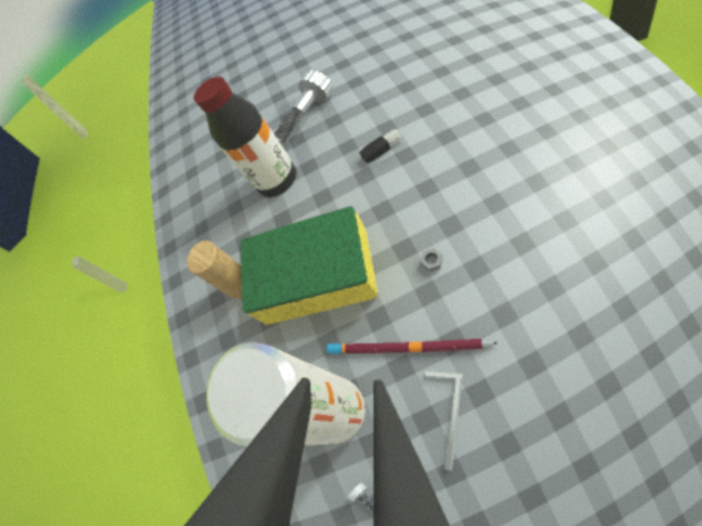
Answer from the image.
Operator: I need the approach-axis distance from the fingertips to the sponge.
a. 7 in
b. 4 in
c. 13 in
d. 2 in
Robot: a
Operator: I need the approach-axis distance from the fingertips to the bottle.
a. 9 in
b. 18 in
c. 40 in
Robot: a
Operator: I need the approach-axis distance from the fingertips to the nut.
a. 4 in
b. 8 in
Robot: b
Operator: I need the approach-axis distance from the fingertips to the pen.
a. 6 in
b. 11 in
Robot: a
Operator: I need the approach-axis distance from the fingertips to the bolt seen at (362, 497). Roughly is fine.
Robot: 3 in
Operator: I need the approach-axis distance from the fingertips to the hex key. Roughly is fine.
Robot: 5 in
Operator: gripper axis vs the bottle: inside 2 in?
a. Yes
b. No
Robot: b
Operator: How far is the cylinder seen at (216, 268) in front of your fingers, counting only the gripper's forward direction?
a. 7 in
b. 15 in
Robot: a
